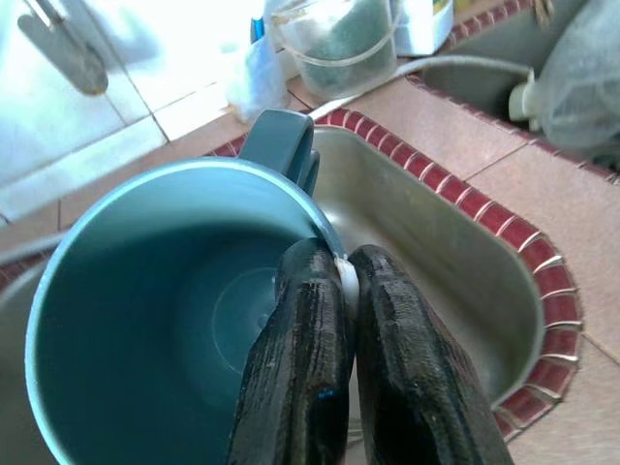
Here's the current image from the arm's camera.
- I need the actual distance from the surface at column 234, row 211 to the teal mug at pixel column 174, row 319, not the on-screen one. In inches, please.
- 1.7 in
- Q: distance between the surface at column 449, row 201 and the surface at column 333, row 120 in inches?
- 6.3 in
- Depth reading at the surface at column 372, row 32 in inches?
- 14.3 in
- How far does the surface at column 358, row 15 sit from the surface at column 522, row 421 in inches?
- 13.2 in
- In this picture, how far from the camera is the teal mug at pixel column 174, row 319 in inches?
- 4.8 in
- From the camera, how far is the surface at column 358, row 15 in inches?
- 13.8 in
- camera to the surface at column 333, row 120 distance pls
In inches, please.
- 15.6 in
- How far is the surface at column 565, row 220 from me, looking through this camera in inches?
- 9.6 in
